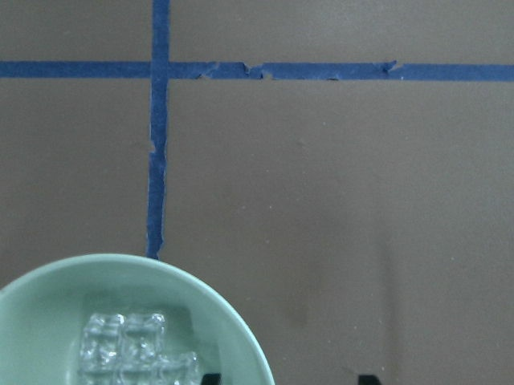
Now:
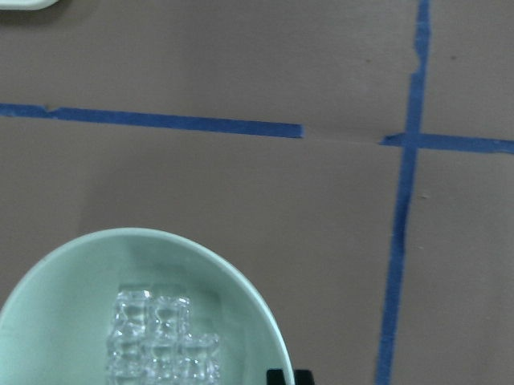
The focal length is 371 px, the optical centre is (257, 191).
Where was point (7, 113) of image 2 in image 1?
[331, 75]
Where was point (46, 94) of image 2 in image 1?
[385, 47]
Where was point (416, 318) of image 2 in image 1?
out of view
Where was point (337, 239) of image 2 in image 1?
out of view
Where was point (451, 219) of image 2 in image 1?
out of view
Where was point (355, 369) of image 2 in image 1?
out of view
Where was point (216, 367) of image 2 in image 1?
out of view
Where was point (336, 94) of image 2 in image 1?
out of view
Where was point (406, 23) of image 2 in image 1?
out of view
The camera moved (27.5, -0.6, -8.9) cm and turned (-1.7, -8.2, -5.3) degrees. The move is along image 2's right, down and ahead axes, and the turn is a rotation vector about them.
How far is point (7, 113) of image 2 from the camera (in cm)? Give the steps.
Match in image 1: (331, 75)
Lens distortion: small
With the camera's turn undone = (331, 75) rotated by (1.7, 8.2, 5.3) degrees = (401, 68)
Parallax in x = 401 - 7 = 394 px
Pixels from centre = 401 - 257 = 144 px
Depth = (focal length * move right - pixels from centre * move ahead) / parallax = (371 * 27.5 - 144 * (-8.9)) / 394 = (10202.5 - (-1281.6)) / 394 = 11484.1 / 394 = 29.1 cm
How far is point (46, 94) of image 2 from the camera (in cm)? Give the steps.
Match in image 1: (385, 47)
Lens distortion: small
With the camera's turn undone = (385, 47) rotated by (1.7, 8.2, 5.3) degrees = (465, 40)
Parallax in x = 465 - 46 = 419 px
Pixels from centre = 465 - 257 = 208 px
Depth = (focal length * move right - pixels from centre * move ahead) / parallax = (371 * 27.5 - 208 * (-8.9)) / 419 = (10202.5 - (-1851.2)) / 419 = 12053.7 / 419 = 28.8 cm
